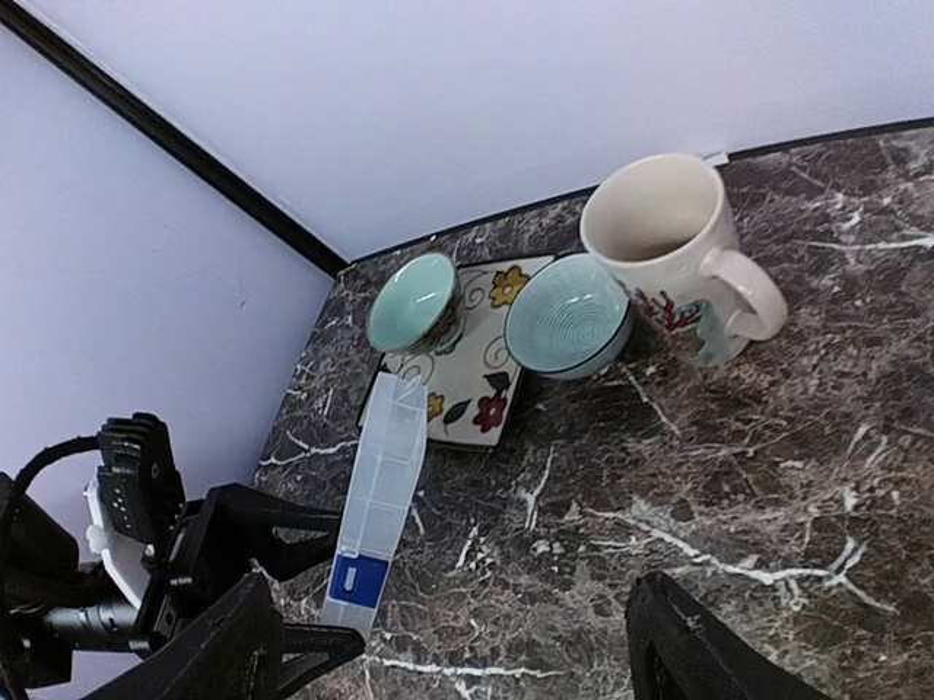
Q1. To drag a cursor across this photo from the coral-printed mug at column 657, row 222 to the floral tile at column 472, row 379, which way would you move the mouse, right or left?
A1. left

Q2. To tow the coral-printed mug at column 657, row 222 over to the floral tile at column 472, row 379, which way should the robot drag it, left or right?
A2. left

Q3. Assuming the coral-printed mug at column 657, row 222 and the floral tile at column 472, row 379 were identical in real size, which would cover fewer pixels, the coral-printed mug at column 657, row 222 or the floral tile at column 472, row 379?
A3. the floral tile

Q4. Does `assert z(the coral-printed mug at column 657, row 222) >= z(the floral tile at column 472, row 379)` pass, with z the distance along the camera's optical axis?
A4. no

